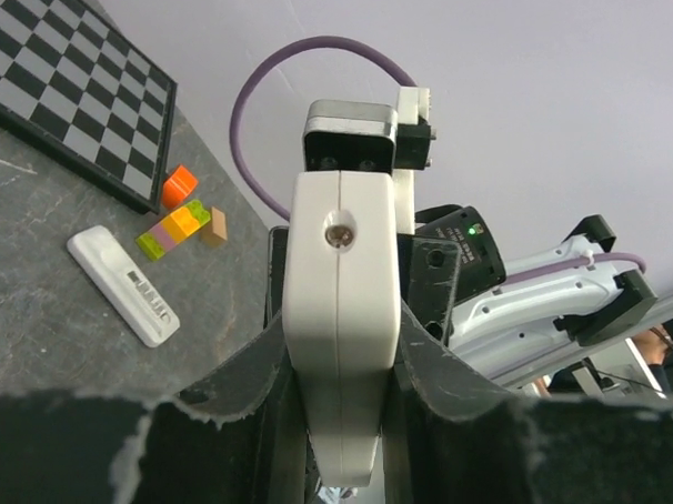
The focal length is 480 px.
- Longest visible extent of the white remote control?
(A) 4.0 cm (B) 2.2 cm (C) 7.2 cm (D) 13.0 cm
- (D)
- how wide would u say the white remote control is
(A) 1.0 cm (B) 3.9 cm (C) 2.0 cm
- (B)
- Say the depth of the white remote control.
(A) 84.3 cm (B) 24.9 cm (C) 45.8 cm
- (C)
